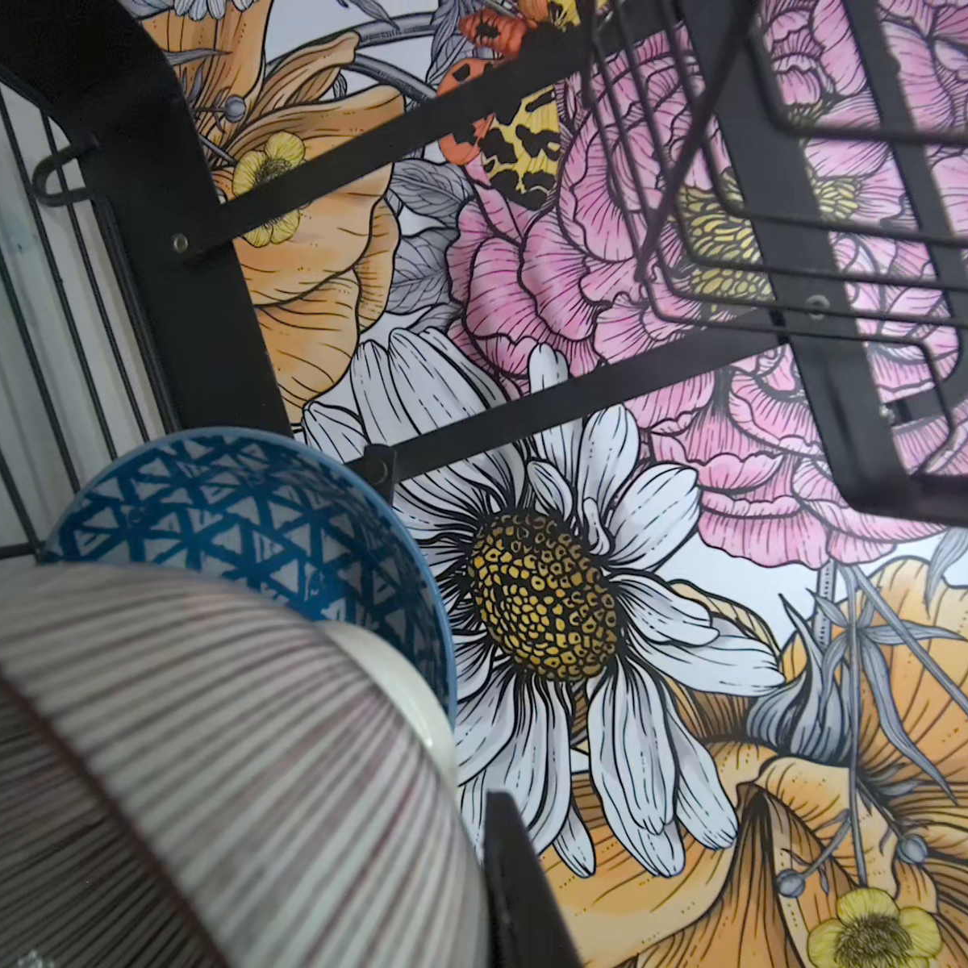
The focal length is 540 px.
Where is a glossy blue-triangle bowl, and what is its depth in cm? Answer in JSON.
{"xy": [262, 519], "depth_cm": 17.2}
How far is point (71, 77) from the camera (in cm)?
18.9
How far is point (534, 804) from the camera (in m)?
0.33
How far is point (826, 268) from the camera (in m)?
0.15
